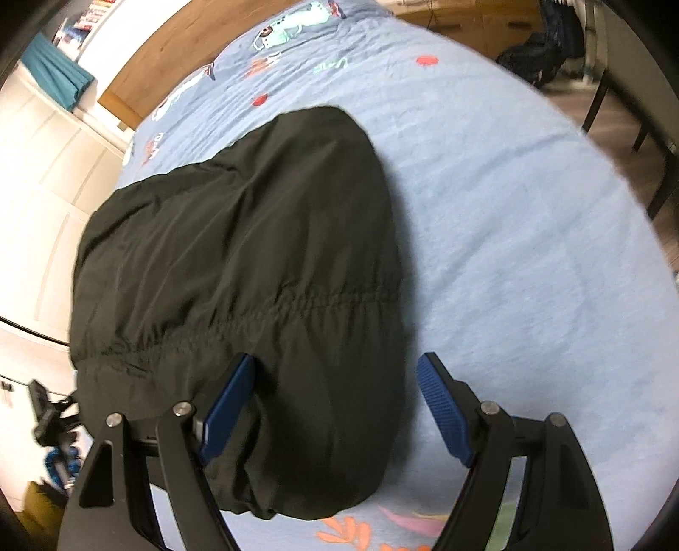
**Could you estimate how far the jacket near (x=238, y=262) is from the camera in centimeters? Round it. Digits only.**
14

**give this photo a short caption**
dark garment on a blue bed

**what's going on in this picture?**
a gripper with two blue-padded fingers is held over a dark folded piece of clothing lying on a bed with a printed blue sheet.

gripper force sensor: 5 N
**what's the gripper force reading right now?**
the gripper force sensor reads 5 N.

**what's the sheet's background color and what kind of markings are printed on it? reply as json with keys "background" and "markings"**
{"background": "light blue", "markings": "colorful cartoon-style shapes and red dots"}

